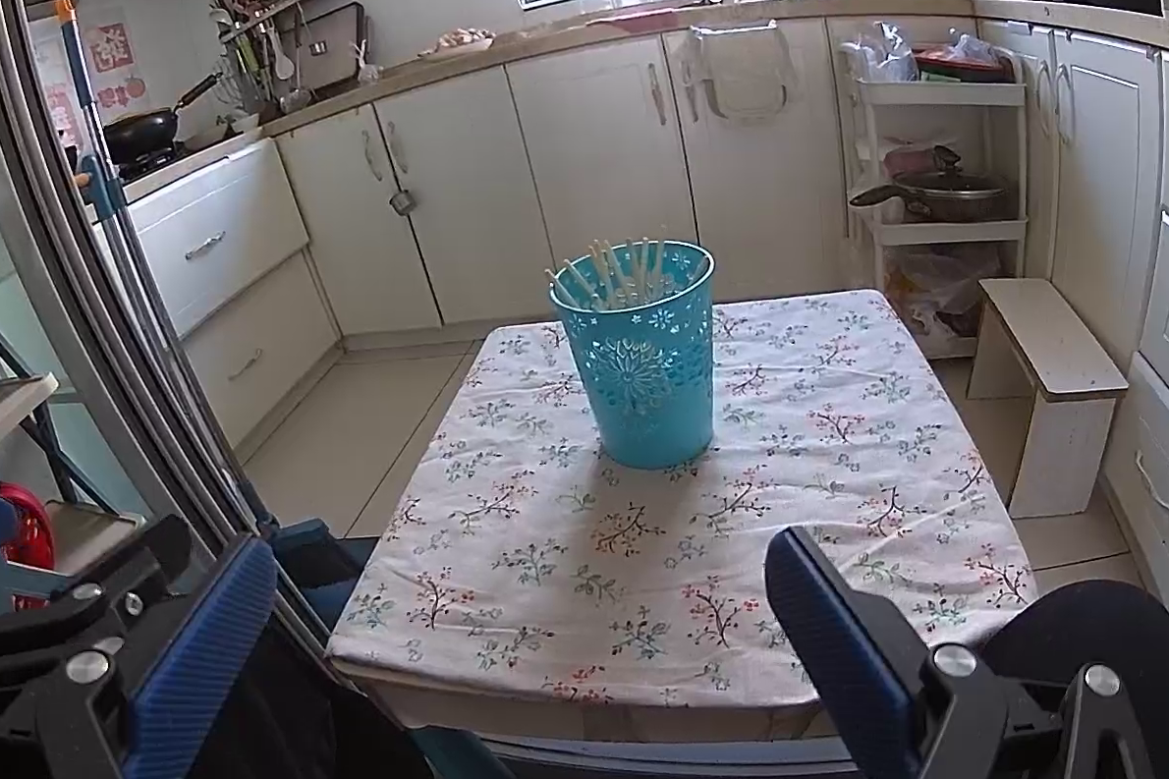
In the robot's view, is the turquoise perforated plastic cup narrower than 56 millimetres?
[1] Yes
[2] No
2
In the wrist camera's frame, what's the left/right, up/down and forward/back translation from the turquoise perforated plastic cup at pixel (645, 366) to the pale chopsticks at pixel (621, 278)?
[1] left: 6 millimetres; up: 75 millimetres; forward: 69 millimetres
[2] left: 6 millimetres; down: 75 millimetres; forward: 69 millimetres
1
